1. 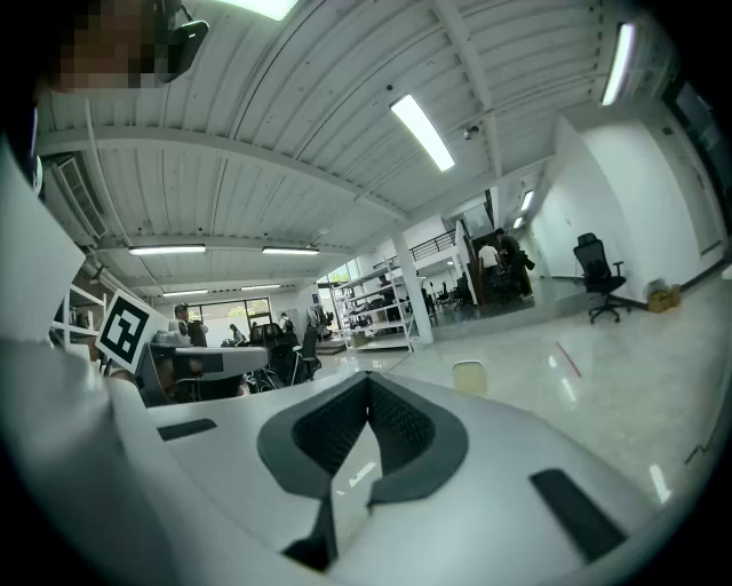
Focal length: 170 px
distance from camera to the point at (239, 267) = 3.62 meters
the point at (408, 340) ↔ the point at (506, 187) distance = 3.69 meters
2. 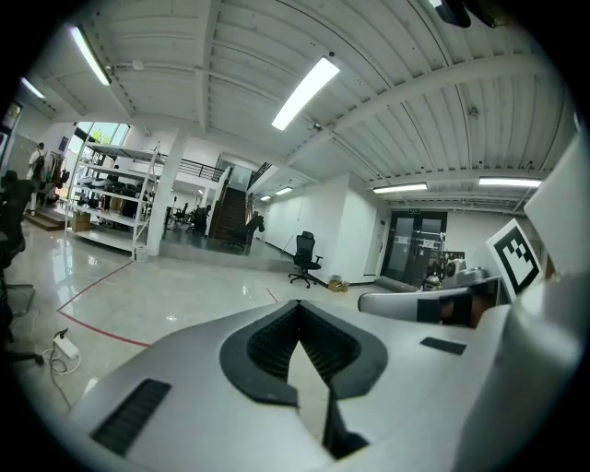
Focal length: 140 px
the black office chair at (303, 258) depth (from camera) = 3.09 meters
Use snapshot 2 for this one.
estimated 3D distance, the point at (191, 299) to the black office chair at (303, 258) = 2.28 meters
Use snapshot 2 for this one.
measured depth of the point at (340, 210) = 3.03 meters
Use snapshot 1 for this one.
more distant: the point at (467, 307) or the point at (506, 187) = The point at (467, 307)
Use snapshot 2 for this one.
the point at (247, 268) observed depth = 3.01 meters
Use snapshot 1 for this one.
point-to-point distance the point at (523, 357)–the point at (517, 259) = 2.19 meters
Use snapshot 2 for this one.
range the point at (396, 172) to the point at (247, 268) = 3.94 meters
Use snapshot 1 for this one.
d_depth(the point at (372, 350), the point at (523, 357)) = 2.64 meters
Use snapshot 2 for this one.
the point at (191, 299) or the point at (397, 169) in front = The point at (191, 299)
